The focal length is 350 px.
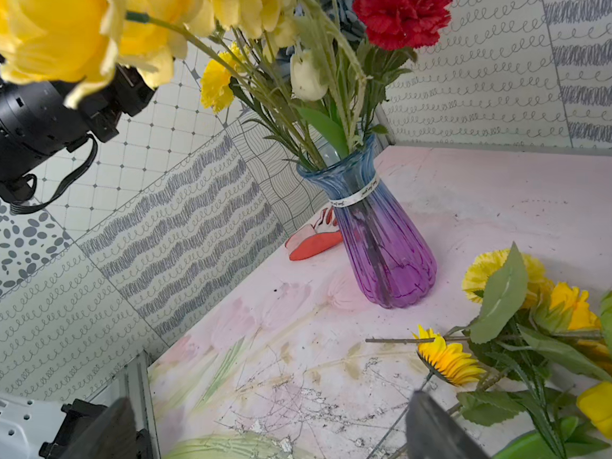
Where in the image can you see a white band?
(357, 195)

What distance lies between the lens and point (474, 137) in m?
0.716

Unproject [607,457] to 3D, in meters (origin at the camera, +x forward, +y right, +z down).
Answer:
(0.303, 0.224, 0.159)

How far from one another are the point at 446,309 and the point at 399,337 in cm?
6.5

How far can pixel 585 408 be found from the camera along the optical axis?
0.302 metres

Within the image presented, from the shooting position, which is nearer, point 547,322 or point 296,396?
point 547,322

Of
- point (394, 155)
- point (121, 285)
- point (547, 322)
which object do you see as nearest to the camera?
point (547, 322)

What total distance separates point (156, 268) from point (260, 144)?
327 millimetres

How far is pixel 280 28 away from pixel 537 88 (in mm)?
475

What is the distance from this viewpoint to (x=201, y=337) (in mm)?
668

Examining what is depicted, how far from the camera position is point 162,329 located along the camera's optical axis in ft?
2.430

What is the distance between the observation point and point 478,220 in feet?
1.792

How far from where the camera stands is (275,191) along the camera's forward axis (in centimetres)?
79.9

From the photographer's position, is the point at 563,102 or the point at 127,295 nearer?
the point at 563,102

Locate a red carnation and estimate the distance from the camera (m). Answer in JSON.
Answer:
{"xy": [402, 8], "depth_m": 0.263}

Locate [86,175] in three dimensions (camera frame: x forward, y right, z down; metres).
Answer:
(0.600, -0.402, -0.092)

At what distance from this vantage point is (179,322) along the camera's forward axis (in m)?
0.756

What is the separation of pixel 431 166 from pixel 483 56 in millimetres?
191

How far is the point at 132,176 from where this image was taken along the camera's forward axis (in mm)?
641
